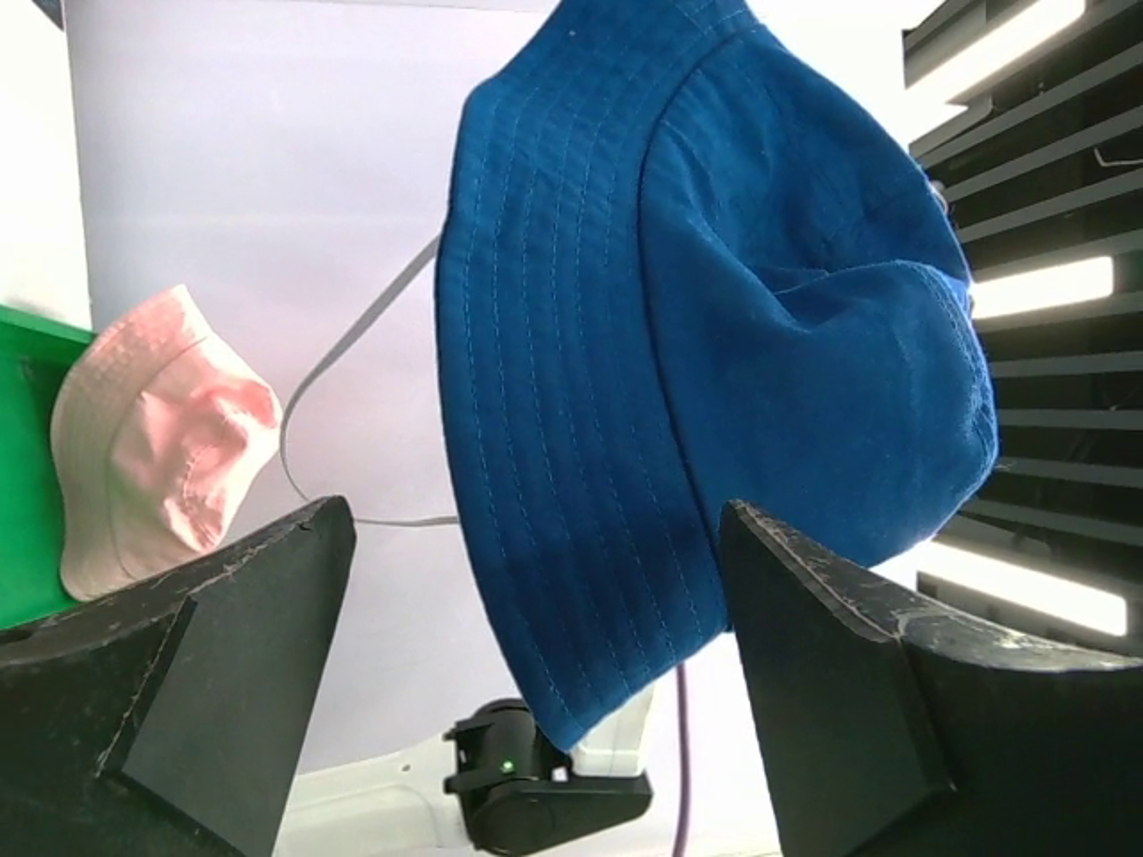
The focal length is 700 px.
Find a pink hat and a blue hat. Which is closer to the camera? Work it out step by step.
Pink hat: pixel (165, 420), depth ≈ 59.5 cm
Blue hat: pixel (704, 277), depth ≈ 17.4 cm
Compare the depths: 17.4 < 59.5
Closer to the camera: blue hat
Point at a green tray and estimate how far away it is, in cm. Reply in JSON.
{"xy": [41, 349], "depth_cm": 54.3}
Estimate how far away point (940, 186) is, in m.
2.38
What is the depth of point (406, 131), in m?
0.80
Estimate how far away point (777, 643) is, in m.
0.11
